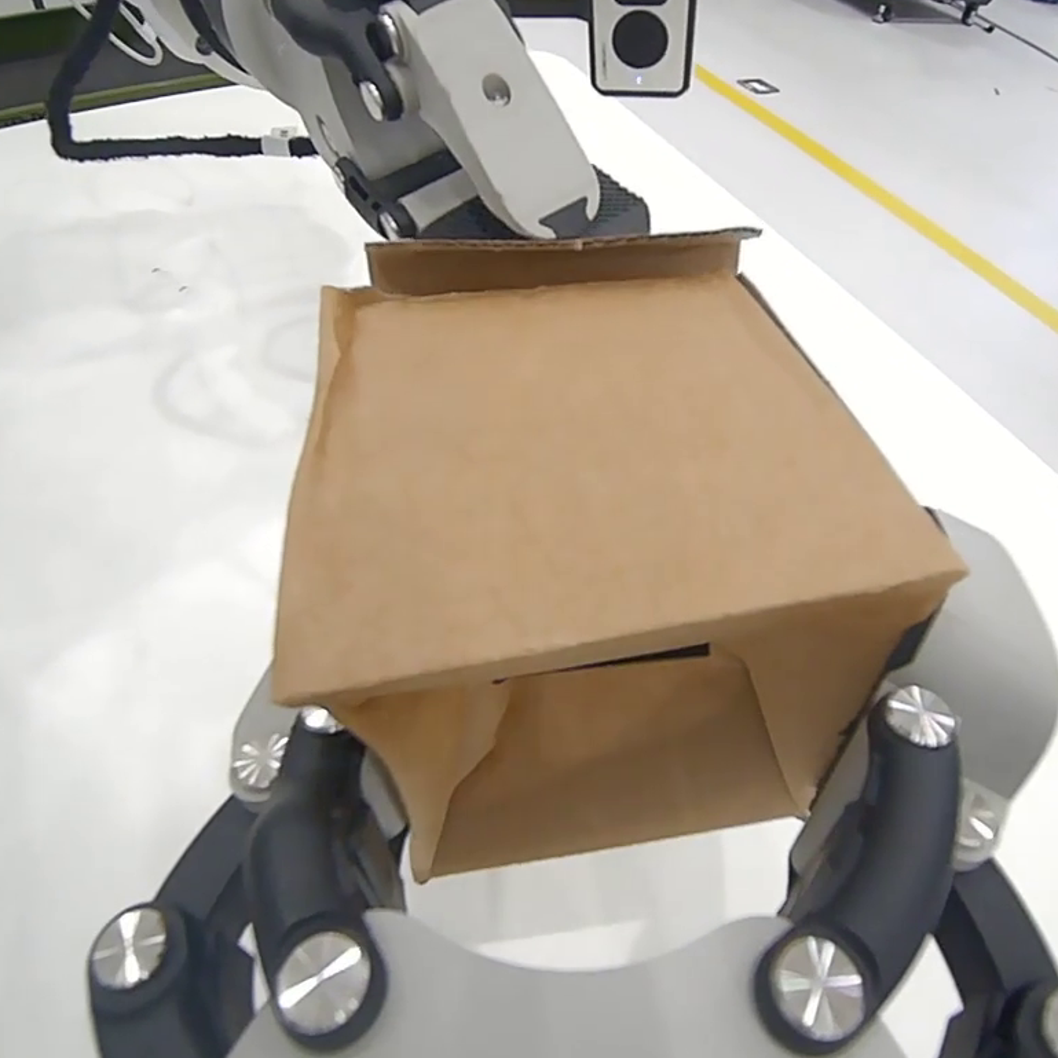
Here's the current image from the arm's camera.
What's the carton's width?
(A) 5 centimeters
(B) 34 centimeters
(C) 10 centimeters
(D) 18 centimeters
(C) 10 centimeters
